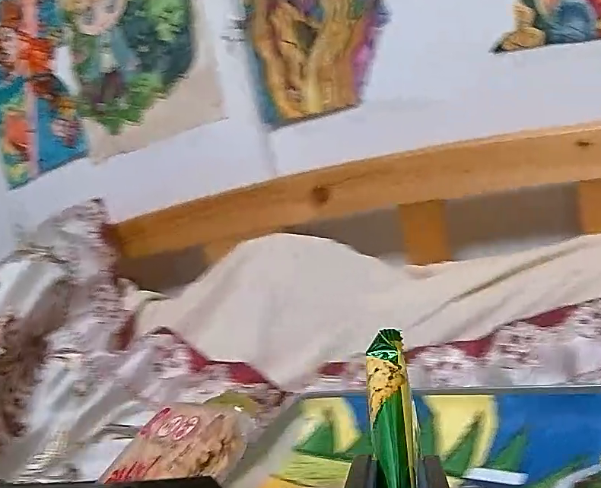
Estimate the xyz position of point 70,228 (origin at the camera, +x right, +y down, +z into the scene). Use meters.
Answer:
(-0.300, -0.028, 0.701)

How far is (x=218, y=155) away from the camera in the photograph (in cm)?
74.9

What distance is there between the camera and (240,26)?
68.4 cm

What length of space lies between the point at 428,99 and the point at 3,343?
52.4 cm

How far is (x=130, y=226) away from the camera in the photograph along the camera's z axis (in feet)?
2.53

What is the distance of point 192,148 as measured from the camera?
0.76 meters

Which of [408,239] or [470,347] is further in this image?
[408,239]

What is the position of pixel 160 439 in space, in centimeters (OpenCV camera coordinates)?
(-6.7, 8.7, 24.7)

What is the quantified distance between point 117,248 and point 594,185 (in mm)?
604

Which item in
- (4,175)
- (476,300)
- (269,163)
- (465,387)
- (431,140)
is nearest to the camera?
(465,387)

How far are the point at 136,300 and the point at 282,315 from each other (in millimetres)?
205

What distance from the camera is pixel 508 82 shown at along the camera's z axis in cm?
57.1

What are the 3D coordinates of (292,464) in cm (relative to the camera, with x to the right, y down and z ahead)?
(-1.0, 17.5, 43.3)

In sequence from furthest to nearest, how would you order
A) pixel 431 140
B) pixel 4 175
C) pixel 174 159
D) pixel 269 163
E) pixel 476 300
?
pixel 4 175 → pixel 174 159 → pixel 269 163 → pixel 431 140 → pixel 476 300

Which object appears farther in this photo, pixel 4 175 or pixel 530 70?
pixel 4 175

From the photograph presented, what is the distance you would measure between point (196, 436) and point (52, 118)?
784 mm

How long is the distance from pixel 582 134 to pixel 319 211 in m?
0.29

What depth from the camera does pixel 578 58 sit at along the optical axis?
53.1 cm

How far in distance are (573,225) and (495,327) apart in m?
0.16

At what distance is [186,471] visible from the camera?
0.22m

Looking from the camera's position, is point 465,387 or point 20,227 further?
point 20,227

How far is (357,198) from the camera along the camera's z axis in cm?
61.4

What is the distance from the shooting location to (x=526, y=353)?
0.42 metres
